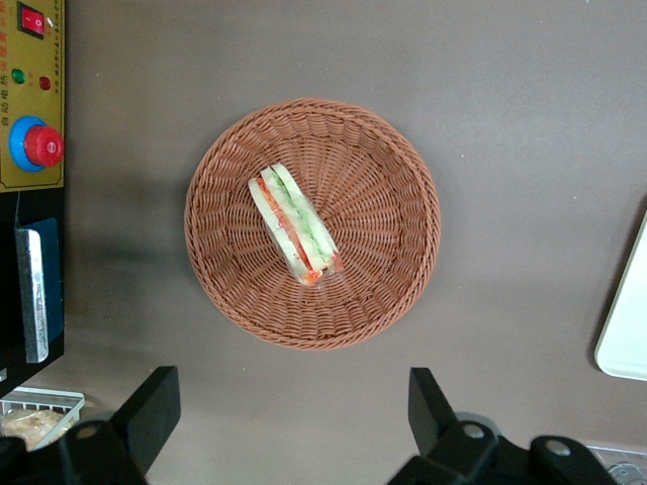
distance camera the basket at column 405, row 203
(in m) 0.469 metres
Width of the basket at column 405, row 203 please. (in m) 0.292 metres
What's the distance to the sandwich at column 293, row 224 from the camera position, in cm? 40.6 centimetres
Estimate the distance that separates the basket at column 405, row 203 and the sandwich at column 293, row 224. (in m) 0.146 metres
